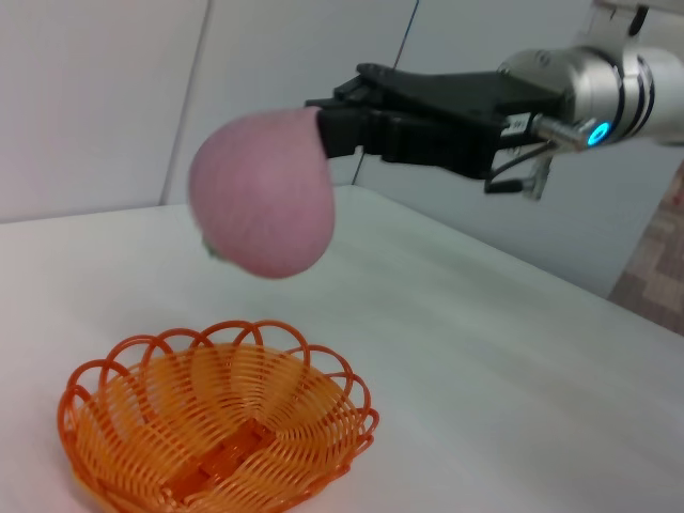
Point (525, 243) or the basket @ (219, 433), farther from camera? point (525, 243)
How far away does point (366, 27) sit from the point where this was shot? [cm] 76.6 centimeters
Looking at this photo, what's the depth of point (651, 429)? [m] 0.516 meters
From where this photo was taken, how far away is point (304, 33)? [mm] 670 millimeters
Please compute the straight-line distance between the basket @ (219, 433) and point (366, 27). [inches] 22.4 inches
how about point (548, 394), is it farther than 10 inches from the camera yes
